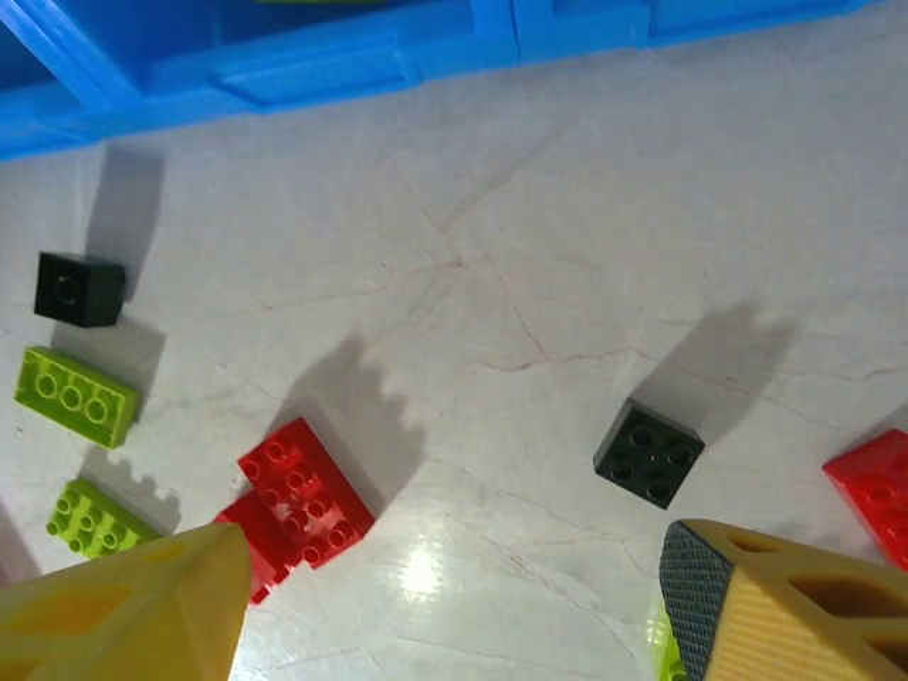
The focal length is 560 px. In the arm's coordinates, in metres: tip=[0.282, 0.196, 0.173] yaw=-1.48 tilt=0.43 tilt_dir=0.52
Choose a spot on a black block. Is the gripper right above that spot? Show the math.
Black block: at (80, 290)
Spot straight below the gripper: (523, 397)
Offset right in the picture ≈ -0.209 m
Offset up in the picture ≈ 0.052 m
Picture right, in the arm's axes = (cos(yaw), sin(yaw)) = (cos(-1.48), sin(-1.48)) = (0.091, -0.996)
Picture up, in the arm's axes = (-sin(yaw), cos(yaw)) = (0.996, 0.091)
Move = offset right × picture right + offset up × picture up = -0.209 × (0.091, -0.996) + 0.052 × (0.996, 0.091) = (0.033, 0.213) m
New position = tip + move = (0.282, 0.196) + (0.033, 0.213) = (0.315, 0.409) m
Length of the move = √(0.033² + 0.213²) = 0.216 m
Lined up (within 0.02 m)? 0.216 ≥ 0.02, so no
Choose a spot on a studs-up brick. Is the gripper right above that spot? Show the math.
Studs-up brick: at (291, 471)
Spot straight below the gripper: (523, 397)
Offset right in the picture ≈ -0.103 m
Offset up in the picture ≈ -0.033 m
Picture right, in the arm's axes = (cos(yaw), sin(yaw)) = (cos(-1.48), sin(-1.48)) = (0.091, -0.996)
Picture up, in the arm's axes = (-sin(yaw), cos(yaw)) = (0.996, 0.091)
Move = offset right × picture right + offset up × picture up = -0.103 × (0.091, -0.996) + (-0.033) × (0.996, 0.091) = (-0.042, 0.100) m
New position = tip + move = (0.282, 0.196) + (-0.042, 0.100) = (0.240, 0.296) m
Length of the move = √((-0.042)² + 0.100²) = 0.108 m
Lined up (within 0.02 m)? 0.108 ≥ 0.02, so no
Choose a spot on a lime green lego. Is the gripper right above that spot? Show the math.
Lime green lego: at (71, 393)
Spot straight below the gripper: (523, 397)
Offset right in the picture ≈ -0.234 m
Offset up in the picture ≈ -0.001 m
Picture right, in the arm's axes = (cos(yaw), sin(yaw)) = (cos(-1.48), sin(-1.48)) = (0.091, -0.996)
Picture up, in the arm's axes = (-sin(yaw), cos(yaw)) = (0.996, 0.091)
Move = offset right × picture right + offset up × picture up = -0.234 × (0.091, -0.996) + (-0.001) × (0.996, 0.091) = (-0.022, 0.233) m
New position = tip + move = (0.282, 0.196) + (-0.022, 0.233) = (0.260, 0.429) m
Length of the move = √((-0.022)² + 0.233²) = 0.234 m
Lined up (within 0.02 m)? 0.234 ≥ 0.02, so no
